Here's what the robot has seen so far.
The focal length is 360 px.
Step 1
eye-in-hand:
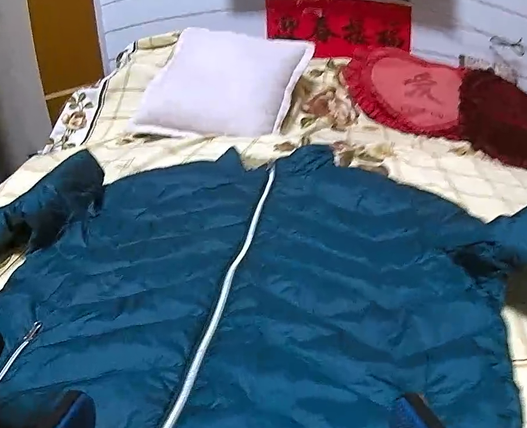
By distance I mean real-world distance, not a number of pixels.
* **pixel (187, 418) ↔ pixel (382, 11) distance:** 125.8 centimetres.
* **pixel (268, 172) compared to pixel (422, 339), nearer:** Pixel (422, 339).
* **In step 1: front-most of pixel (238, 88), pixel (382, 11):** Pixel (238, 88).
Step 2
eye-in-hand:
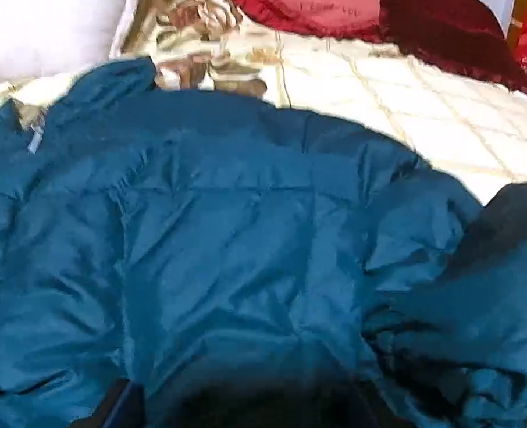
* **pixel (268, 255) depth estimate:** 13.8 centimetres.
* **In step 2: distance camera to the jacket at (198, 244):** 14.1 centimetres.
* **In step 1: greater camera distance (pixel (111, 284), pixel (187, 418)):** Pixel (111, 284).
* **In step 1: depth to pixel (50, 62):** 123.0 centimetres.
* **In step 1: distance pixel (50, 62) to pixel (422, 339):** 160.5 centimetres.
